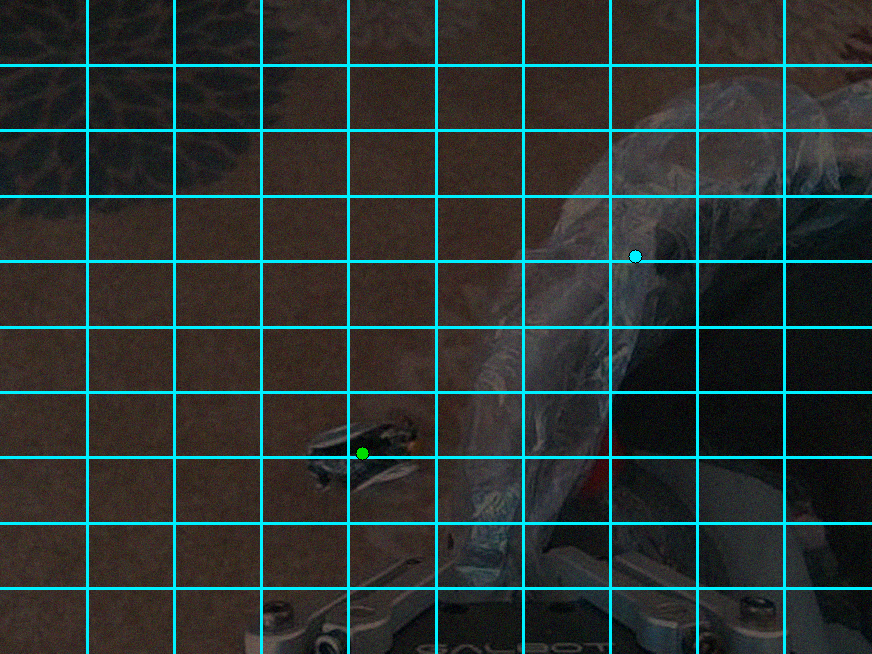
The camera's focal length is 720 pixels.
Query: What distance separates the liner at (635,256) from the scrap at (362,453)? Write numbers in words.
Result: thirty-four centimetres
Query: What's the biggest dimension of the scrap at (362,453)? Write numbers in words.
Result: eight centimetres
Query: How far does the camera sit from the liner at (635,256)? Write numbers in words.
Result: seventeen centimetres
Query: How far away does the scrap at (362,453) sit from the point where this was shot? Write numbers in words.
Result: forty-eight centimetres
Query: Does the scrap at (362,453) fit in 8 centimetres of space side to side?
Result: yes
